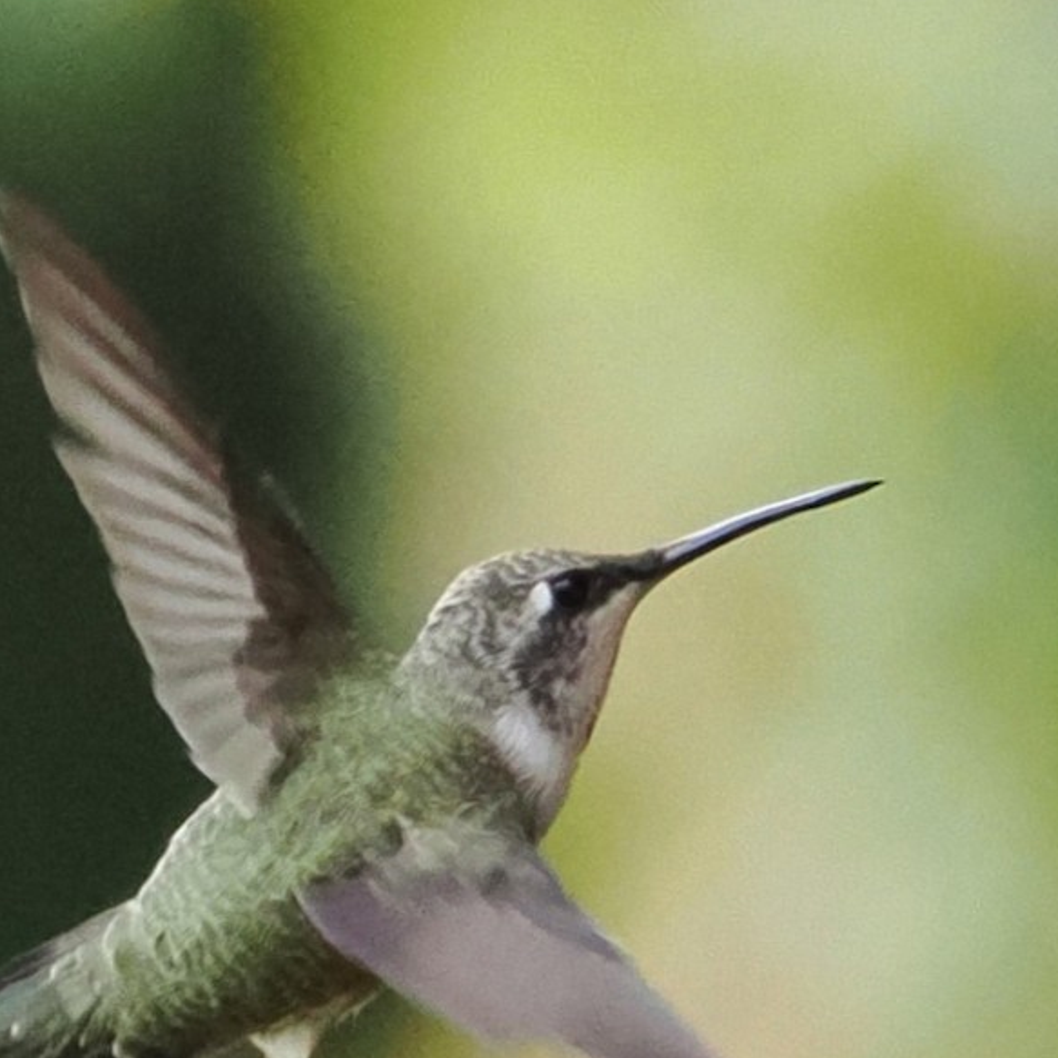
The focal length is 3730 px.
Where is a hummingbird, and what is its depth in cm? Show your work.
Pixel: (303, 788)
Endpoints: (33, 204), (313, 1049)
Apparent span = √((313 − 33)² + (1049 − 204)²) = 890 px
Actual span ≈ 6.7 cm
Depth = focal length × actual span / apparent span = 3730 × 6.7 / 890 = 28.1 cm
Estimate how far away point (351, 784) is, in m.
0.286
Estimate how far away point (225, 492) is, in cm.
26.7
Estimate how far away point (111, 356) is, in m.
0.260
